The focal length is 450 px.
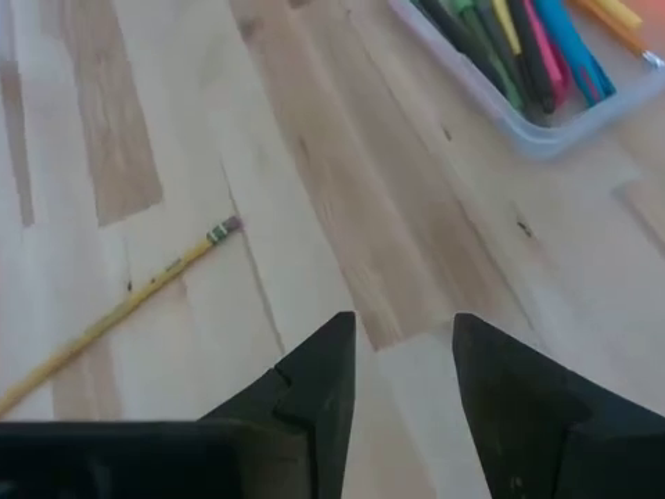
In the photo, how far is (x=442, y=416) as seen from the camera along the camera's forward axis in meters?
0.215

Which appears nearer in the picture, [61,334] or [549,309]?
[549,309]

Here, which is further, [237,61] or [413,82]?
[237,61]

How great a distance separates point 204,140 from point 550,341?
0.813ft

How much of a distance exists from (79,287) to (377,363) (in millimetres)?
191

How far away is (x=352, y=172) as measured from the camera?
278mm

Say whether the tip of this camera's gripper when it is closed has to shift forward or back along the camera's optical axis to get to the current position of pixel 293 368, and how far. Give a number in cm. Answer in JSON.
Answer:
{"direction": "back", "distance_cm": 3.2}

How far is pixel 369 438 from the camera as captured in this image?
218mm

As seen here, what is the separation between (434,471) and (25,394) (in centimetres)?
23.1

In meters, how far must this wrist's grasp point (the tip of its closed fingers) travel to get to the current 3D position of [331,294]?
0.144

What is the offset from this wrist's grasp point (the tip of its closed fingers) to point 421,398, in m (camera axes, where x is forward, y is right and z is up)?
(0.112, 0.026, -0.054)

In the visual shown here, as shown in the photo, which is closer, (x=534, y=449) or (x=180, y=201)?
(x=534, y=449)

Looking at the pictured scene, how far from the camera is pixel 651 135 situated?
246 millimetres

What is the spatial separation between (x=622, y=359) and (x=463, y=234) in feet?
0.325

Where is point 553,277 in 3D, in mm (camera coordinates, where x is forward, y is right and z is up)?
(228, 115, -15)

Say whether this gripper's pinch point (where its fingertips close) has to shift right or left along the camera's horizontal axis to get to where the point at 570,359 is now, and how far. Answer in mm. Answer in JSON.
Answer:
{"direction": "right", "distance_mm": 98}

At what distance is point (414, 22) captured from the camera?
0.280 metres

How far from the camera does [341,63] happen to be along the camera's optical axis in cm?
31.5

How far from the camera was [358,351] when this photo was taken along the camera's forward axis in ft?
0.773

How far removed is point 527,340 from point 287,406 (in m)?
0.189

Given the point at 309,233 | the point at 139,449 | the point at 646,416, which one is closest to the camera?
the point at 139,449

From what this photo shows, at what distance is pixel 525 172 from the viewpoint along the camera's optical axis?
0.254 meters

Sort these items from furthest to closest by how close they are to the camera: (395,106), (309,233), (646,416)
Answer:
(395,106) > (309,233) > (646,416)

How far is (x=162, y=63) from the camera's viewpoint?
35.2 centimetres

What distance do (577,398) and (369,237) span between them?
0.653 feet

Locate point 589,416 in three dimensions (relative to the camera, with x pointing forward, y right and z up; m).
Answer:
(0.058, 0.034, -0.022)

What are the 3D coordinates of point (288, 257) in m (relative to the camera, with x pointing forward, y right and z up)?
(0.265, -0.025, -0.005)
